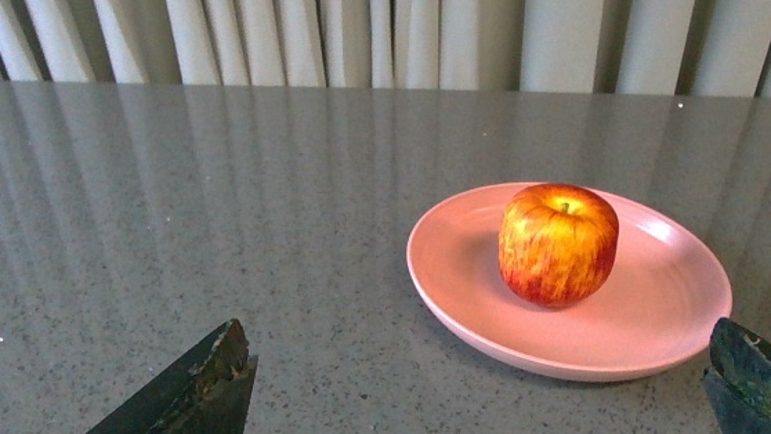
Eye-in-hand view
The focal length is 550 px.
Teleop here, how wide is the apple so I can set the jaws?
=> About 66 millimetres, judging by the image.
